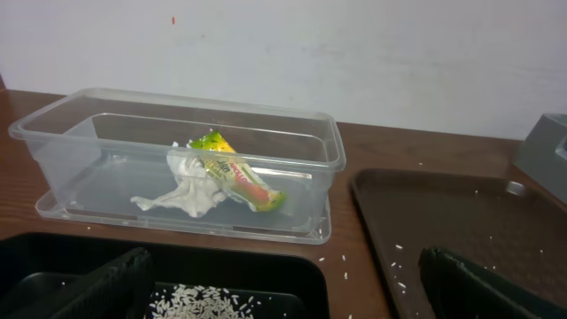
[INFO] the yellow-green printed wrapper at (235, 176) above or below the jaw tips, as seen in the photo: Above
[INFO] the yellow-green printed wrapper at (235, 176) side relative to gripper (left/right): Left
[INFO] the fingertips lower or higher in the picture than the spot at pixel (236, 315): Higher
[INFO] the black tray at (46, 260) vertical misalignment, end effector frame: Down by 12 centimeters
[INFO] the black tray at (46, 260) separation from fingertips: 27 centimeters
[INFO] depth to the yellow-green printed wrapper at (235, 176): 29 centimeters
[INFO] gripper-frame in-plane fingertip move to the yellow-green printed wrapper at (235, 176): Left by 5 centimeters; down by 7 centimeters
